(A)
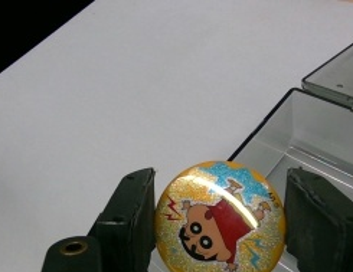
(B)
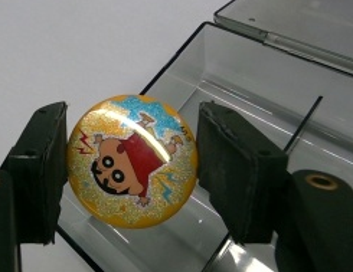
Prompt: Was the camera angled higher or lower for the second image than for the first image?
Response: Lower

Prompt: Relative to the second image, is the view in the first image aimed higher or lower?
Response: Higher

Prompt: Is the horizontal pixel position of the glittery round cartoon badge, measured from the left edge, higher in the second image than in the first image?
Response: No

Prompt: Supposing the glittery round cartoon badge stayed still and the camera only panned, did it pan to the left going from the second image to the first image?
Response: Yes

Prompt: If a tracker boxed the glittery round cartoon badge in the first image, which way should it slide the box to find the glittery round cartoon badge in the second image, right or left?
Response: Left

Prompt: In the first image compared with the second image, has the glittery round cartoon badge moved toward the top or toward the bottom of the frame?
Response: Toward the bottom

